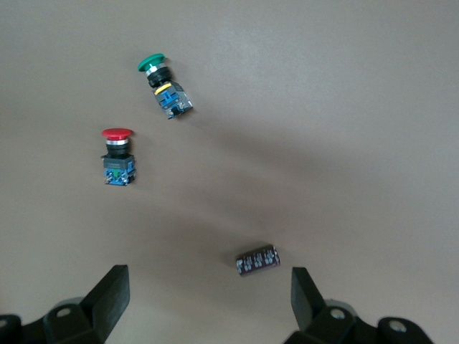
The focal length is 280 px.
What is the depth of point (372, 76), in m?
0.350
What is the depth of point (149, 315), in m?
0.486
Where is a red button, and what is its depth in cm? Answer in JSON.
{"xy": [115, 134], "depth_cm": 37.3}
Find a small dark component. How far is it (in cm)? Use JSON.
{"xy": [262, 258], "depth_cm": 41.0}
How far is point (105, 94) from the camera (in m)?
0.392
